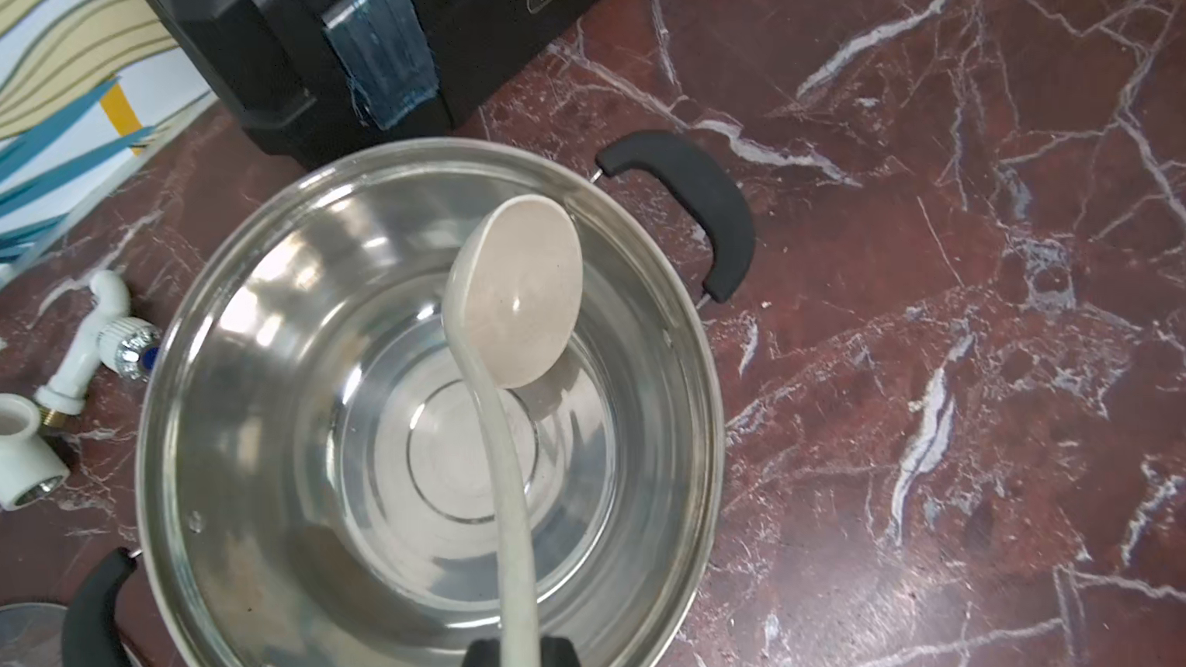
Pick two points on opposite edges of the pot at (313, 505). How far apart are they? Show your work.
Actual size ≈ 25.6 cm
Opposite edges: (145, 562), (707, 347)
Size in the image = √((707 - 145)² + (562 - 347)²) = 602 px
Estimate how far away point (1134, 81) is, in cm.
33.6
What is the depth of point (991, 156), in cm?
33.8
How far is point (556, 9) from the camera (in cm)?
36.6
